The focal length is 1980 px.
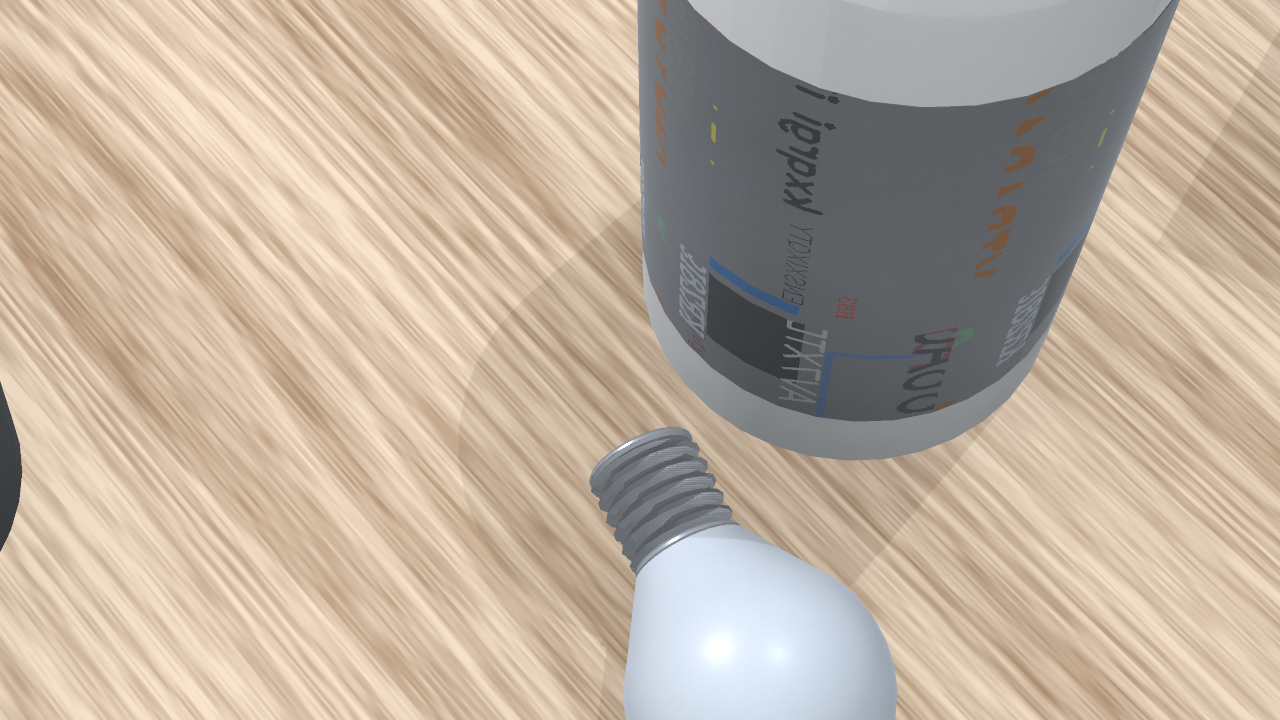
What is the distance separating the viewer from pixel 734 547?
0.884ft

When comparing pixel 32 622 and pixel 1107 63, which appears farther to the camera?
pixel 32 622

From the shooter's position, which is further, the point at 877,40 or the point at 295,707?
the point at 295,707

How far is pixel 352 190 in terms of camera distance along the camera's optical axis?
12.93 inches

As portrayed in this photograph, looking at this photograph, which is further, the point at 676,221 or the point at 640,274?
the point at 640,274

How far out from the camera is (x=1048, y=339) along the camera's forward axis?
12.41 inches

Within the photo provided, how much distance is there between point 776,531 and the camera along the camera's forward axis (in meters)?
0.302

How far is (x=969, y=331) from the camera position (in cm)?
27.1

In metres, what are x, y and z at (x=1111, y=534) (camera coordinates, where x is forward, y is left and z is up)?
(0.301, -0.072, -0.026)

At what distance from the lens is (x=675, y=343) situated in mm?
305

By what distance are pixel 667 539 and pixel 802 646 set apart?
0.028 meters

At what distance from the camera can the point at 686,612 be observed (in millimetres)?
262

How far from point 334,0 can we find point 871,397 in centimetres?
12.5

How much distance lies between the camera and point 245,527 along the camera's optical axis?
303mm

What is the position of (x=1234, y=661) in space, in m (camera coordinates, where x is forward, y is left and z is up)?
(0.292, -0.088, -0.044)

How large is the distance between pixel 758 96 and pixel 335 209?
0.392 feet

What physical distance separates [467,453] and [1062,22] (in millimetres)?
133
